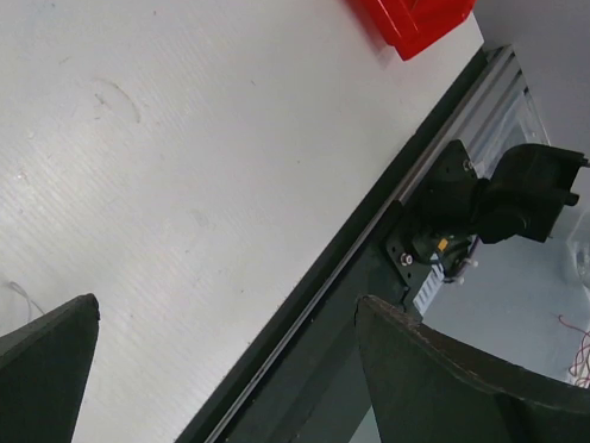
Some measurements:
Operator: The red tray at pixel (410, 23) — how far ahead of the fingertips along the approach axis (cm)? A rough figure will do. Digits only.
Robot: 39
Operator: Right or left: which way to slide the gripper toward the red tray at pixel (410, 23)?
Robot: right
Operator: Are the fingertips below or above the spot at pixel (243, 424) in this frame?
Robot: above
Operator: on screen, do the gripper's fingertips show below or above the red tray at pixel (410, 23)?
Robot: below
